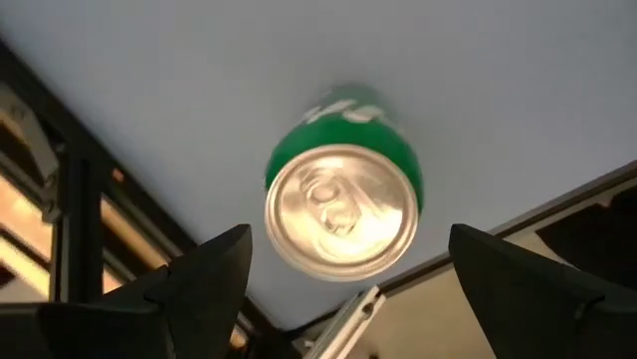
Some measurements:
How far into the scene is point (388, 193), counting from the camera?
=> 10.6 centimetres
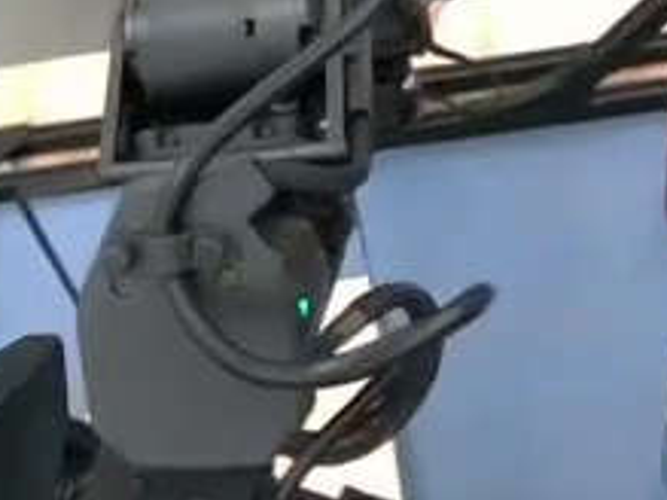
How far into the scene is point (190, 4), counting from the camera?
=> 29.5 centimetres
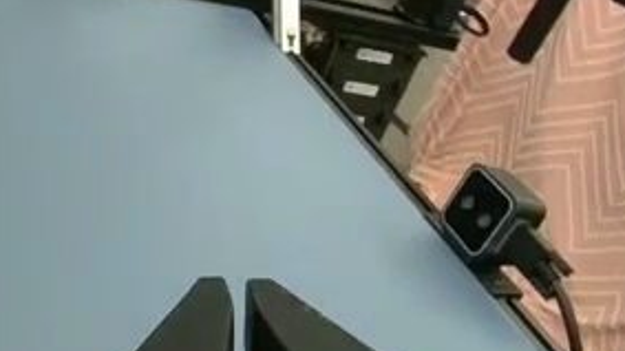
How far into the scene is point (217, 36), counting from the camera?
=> 66.0 centimetres
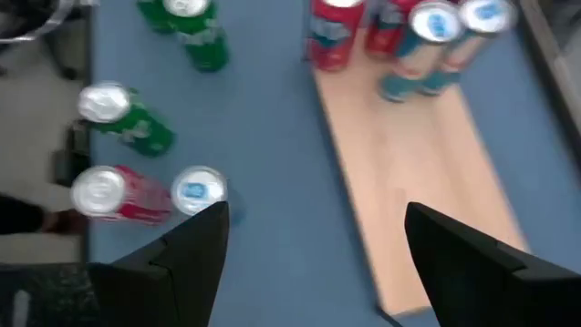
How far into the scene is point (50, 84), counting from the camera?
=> 153.6 centimetres
